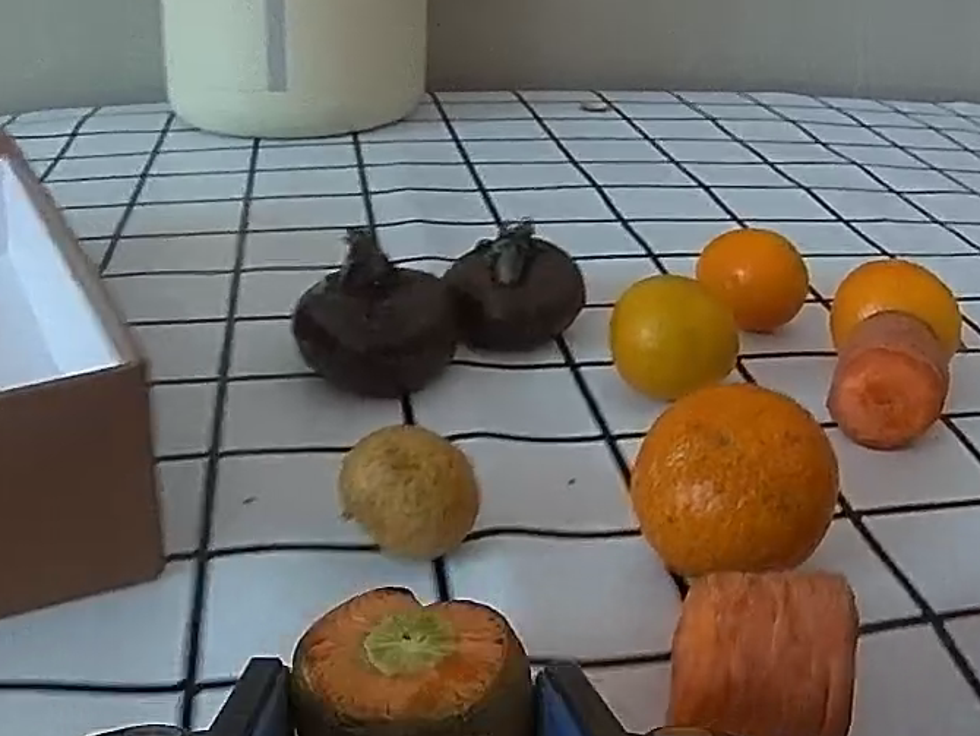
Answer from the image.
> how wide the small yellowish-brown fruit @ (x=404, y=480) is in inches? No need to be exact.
Approximately 1 inch.
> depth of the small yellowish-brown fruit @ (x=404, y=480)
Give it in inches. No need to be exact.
Approximately 8 inches.
